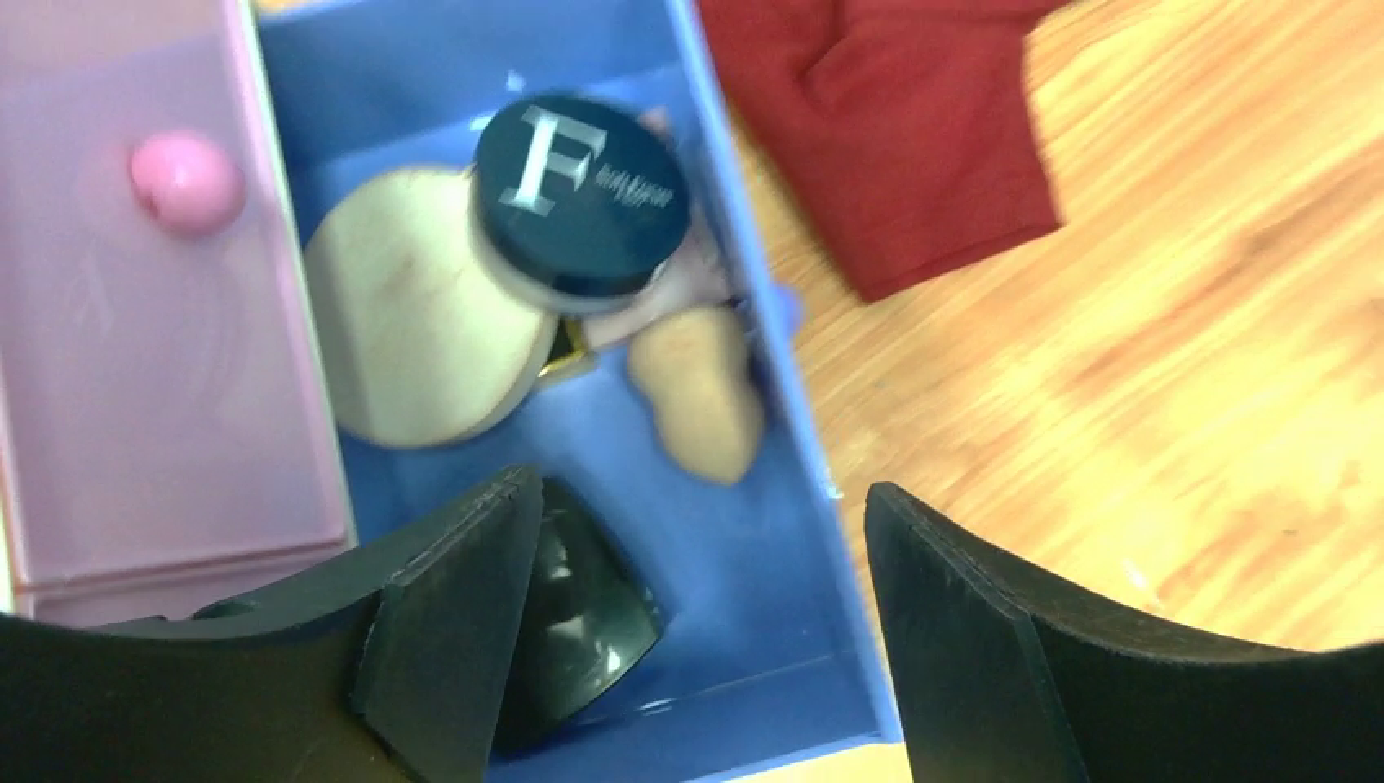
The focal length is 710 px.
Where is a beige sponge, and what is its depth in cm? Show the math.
Pixel: (702, 392)
Opposite edges: (673, 316), (729, 483)
Span in the image = sqrt((729 - 673)**2 + (483 - 316)**2) = 176 px
True span ~ 5.3 cm
Distance from the camera = focal length * true span / span in the image = 710 * 5.3 / 176 = 21.4 cm
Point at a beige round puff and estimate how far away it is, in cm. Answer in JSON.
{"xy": [408, 335], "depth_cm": 21.6}
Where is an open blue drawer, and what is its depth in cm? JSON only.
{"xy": [392, 66], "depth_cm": 21.6}
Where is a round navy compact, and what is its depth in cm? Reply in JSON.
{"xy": [580, 196], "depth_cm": 19.9}
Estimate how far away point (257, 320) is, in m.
0.164
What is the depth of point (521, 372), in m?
0.211
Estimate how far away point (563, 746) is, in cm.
21.9
